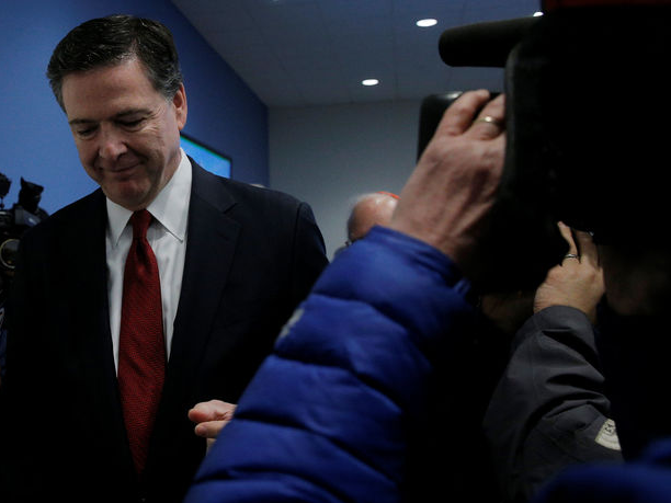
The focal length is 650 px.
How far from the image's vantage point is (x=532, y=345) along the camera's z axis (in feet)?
3.04

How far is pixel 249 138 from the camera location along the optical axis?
249 inches

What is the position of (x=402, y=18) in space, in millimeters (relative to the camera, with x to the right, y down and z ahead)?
(501, -1744, 4949)

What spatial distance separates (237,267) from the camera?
117cm

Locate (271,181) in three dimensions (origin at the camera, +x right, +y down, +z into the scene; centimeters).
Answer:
(-71, -78, 722)

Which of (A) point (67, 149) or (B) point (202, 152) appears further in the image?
(B) point (202, 152)

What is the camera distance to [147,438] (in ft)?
3.54

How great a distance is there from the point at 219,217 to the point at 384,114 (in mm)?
6185

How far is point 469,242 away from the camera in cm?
44

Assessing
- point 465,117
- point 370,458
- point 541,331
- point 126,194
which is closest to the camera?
point 370,458

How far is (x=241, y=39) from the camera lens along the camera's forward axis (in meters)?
5.14

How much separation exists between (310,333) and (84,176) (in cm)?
304

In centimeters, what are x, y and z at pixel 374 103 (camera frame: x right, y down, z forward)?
(42, -161, 718)

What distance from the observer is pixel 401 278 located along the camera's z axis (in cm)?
41

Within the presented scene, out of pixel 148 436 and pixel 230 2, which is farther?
pixel 230 2

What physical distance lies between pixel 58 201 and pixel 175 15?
6.71 ft

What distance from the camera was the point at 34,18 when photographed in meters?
2.75

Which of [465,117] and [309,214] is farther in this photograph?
[309,214]

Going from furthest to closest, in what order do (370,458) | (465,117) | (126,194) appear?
(126,194)
(465,117)
(370,458)

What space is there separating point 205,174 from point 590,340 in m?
0.76

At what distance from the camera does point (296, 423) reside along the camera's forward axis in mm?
386

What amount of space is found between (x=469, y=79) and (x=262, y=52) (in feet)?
7.50

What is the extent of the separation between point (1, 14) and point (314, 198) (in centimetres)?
478
